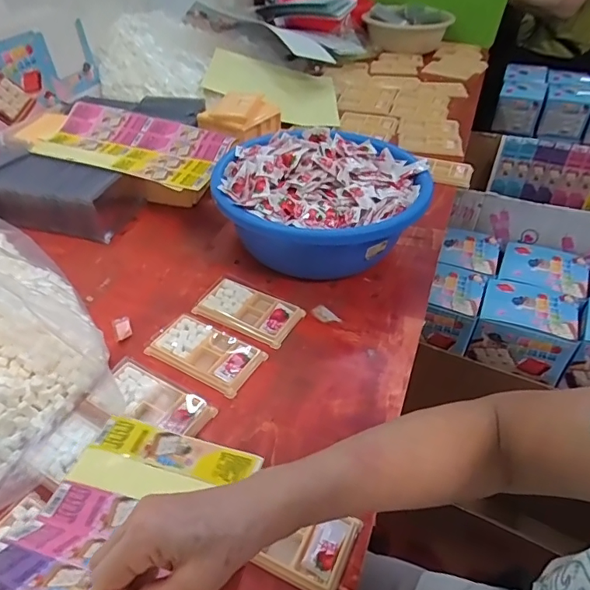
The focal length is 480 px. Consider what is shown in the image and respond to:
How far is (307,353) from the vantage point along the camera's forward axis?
625mm

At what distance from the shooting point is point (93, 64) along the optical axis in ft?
3.581

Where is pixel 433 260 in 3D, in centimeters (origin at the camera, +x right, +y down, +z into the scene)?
(22.2, -5.4, 79.5)

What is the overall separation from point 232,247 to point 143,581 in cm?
56.3

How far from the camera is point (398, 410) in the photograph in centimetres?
56.5

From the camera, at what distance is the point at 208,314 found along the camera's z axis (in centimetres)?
66.6

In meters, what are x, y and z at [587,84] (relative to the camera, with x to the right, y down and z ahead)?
(1.087, -0.782, 1.897)

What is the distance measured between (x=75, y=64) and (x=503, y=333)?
42.41 inches

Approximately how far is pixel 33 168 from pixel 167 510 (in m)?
0.761

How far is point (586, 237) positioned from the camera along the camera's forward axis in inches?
42.56

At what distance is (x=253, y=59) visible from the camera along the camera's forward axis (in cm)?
135.0

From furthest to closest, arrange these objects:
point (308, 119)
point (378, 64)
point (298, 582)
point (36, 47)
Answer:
point (378, 64), point (308, 119), point (36, 47), point (298, 582)

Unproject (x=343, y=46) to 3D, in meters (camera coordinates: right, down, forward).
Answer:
(0.140, -0.720, 1.444)

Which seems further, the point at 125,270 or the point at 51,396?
the point at 125,270

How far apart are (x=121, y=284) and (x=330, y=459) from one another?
493mm

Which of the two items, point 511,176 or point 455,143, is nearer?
point 455,143

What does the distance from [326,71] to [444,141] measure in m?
0.497

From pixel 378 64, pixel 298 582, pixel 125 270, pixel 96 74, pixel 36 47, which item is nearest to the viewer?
pixel 298 582

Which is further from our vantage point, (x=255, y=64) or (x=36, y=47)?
(x=255, y=64)

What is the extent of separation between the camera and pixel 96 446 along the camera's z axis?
1.579ft

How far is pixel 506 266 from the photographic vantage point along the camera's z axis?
3.514 feet

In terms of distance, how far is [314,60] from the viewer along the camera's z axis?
1.306m

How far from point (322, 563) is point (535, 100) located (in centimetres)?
180.4
